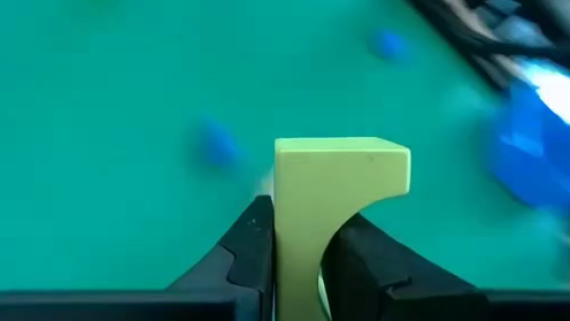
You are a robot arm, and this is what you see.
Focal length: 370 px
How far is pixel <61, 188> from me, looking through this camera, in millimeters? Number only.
192
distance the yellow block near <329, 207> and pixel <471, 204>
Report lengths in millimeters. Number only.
391
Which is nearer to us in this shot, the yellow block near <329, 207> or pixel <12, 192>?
yellow block near <329, 207>
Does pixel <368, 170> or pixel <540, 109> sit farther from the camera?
pixel <540, 109>
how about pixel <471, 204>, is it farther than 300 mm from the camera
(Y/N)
Y.
